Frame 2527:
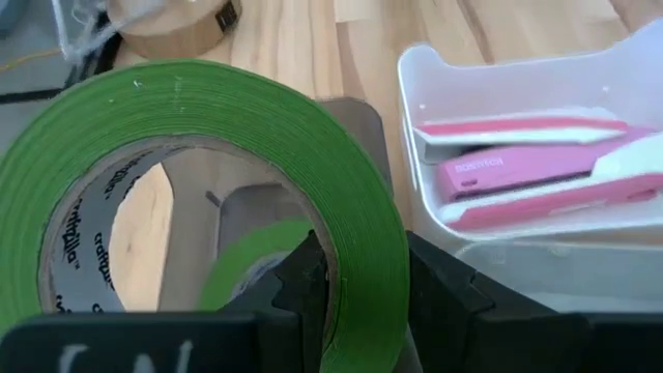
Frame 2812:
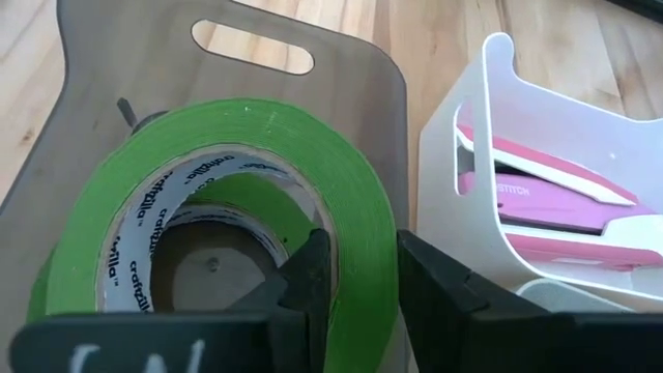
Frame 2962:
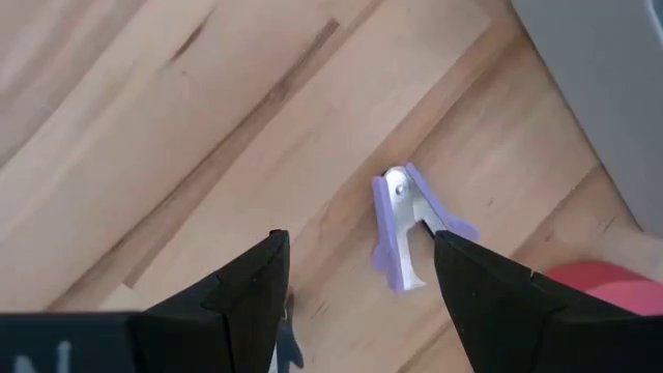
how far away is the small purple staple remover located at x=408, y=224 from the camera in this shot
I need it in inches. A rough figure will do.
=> 6
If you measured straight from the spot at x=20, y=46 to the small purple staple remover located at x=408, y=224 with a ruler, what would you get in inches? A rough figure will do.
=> 7
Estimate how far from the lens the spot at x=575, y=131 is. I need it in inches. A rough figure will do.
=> 7
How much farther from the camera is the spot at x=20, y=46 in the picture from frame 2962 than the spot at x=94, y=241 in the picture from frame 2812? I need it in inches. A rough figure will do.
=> 1
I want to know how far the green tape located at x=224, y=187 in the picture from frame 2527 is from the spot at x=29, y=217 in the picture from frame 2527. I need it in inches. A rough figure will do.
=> 8
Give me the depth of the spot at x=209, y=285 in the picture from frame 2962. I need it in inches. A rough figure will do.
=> 3
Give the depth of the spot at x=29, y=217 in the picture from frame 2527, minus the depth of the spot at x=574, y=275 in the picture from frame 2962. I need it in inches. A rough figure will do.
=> -3
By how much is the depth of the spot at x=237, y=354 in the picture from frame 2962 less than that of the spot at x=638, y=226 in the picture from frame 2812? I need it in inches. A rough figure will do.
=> 6
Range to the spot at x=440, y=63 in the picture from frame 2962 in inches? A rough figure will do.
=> 6
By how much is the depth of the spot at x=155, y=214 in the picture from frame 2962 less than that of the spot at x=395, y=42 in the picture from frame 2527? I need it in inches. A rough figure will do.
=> 8
